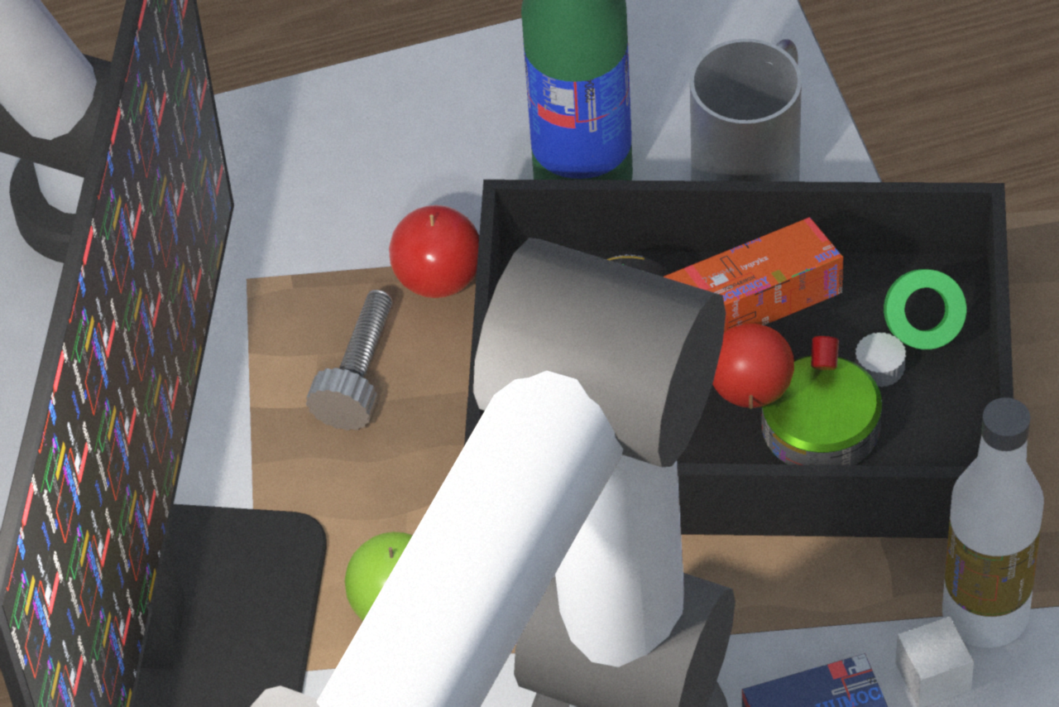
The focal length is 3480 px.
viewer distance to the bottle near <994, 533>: 2.27 m
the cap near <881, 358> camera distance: 2.51 m
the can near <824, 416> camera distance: 2.46 m
